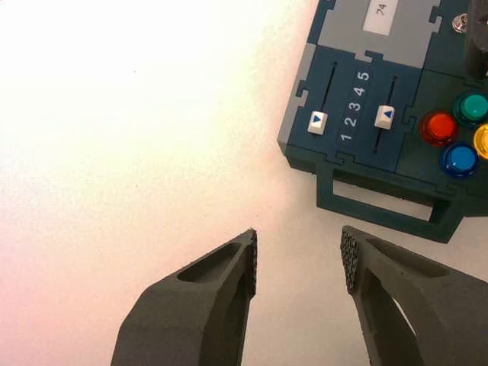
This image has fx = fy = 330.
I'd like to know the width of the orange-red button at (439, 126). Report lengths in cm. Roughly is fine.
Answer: That'd be about 3cm.
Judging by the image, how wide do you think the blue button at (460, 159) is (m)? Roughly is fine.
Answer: I'd put it at 0.03m.
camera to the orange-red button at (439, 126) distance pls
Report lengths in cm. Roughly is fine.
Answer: Around 28cm.
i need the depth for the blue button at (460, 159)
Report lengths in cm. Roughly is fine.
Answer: 27cm from the camera.
